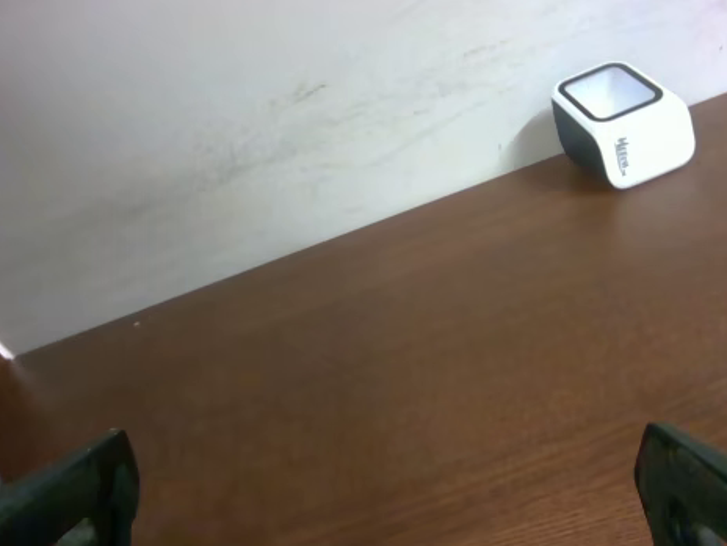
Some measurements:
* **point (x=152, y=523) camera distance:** 356 millimetres
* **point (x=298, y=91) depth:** 569 millimetres
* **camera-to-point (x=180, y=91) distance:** 567 millimetres
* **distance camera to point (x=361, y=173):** 615 millimetres
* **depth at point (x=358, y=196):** 630 millimetres
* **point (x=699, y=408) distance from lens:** 264 millimetres
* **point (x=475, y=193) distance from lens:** 604 millimetres
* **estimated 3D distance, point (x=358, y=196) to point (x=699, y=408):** 444 millimetres
